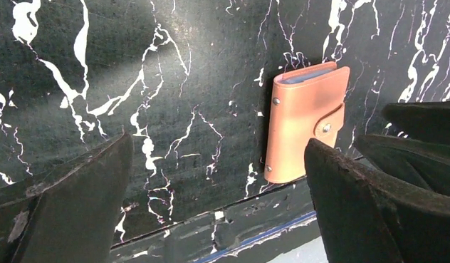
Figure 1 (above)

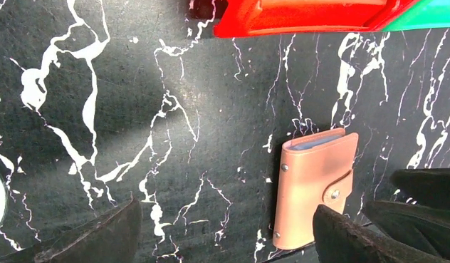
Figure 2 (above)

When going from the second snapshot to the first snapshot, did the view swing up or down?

down

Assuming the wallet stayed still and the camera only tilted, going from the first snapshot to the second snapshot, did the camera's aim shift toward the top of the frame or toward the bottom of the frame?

toward the top of the frame

